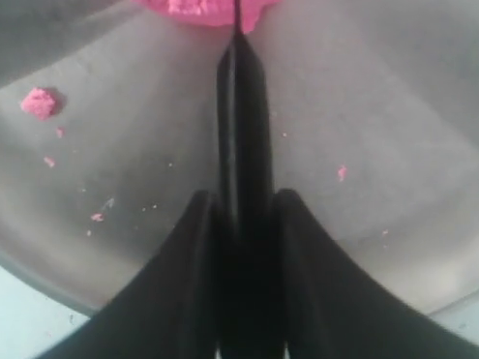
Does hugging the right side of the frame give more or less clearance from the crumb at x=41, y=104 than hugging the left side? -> More
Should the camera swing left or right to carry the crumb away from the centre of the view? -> Right
